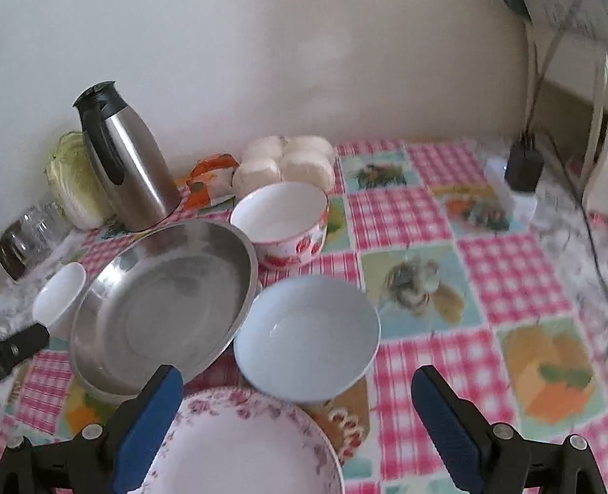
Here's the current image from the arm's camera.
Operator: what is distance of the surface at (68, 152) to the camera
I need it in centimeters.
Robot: Approximately 41.6 cm.
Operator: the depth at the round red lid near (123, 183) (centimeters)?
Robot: Not visible.
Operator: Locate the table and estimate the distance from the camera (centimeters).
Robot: (460, 271), 30.5 cm
